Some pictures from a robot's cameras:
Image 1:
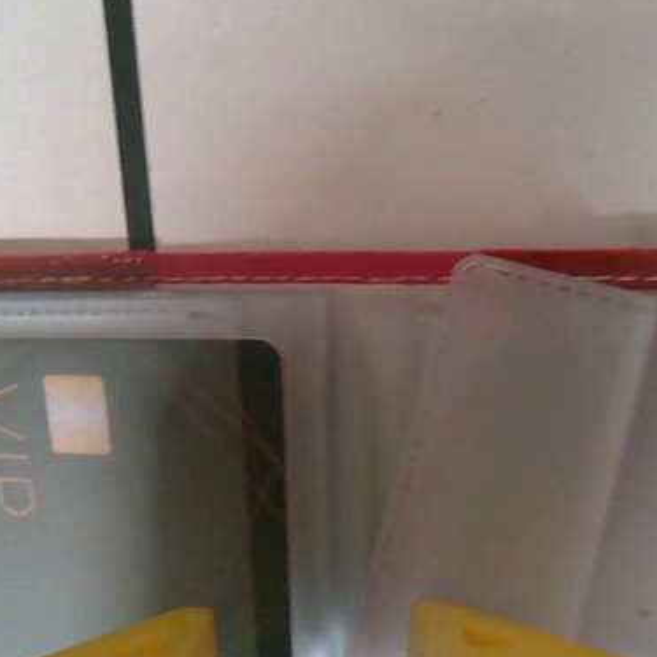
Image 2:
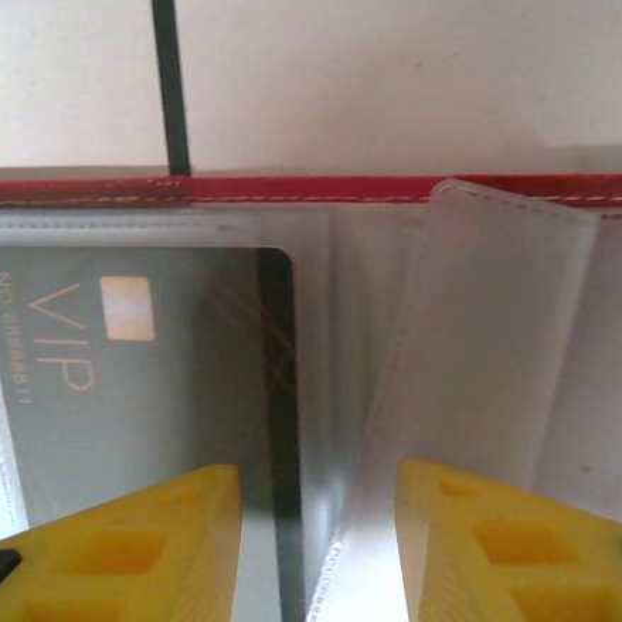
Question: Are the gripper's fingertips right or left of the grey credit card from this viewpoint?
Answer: right

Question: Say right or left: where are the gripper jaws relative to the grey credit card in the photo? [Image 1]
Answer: right

